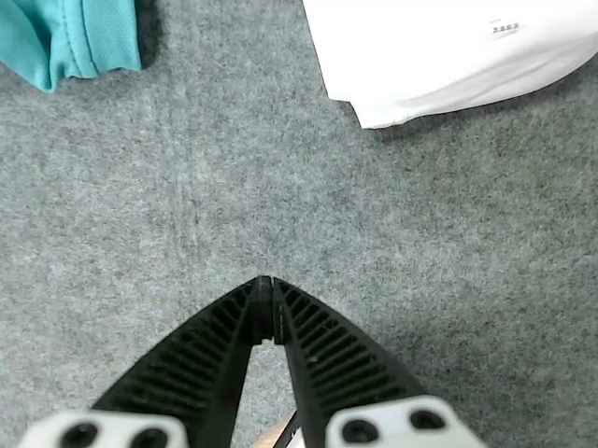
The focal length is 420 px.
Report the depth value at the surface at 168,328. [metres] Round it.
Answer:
0.22 metres
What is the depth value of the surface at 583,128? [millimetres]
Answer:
177 millimetres
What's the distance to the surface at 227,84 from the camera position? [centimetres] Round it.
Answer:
19 centimetres
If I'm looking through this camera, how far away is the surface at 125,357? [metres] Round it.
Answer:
0.22 metres
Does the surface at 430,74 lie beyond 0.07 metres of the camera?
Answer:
Yes
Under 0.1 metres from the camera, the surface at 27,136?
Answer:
No
